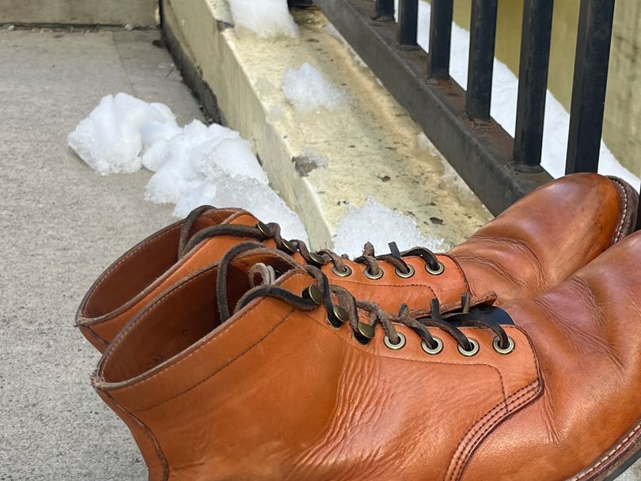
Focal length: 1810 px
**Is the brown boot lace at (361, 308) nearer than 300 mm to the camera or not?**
no

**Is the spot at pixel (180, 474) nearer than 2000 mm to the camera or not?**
yes

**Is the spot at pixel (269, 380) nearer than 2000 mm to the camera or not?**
yes

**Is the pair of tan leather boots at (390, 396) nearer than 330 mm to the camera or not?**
no

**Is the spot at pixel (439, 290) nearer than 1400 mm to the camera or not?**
yes

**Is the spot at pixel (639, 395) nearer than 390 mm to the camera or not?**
no

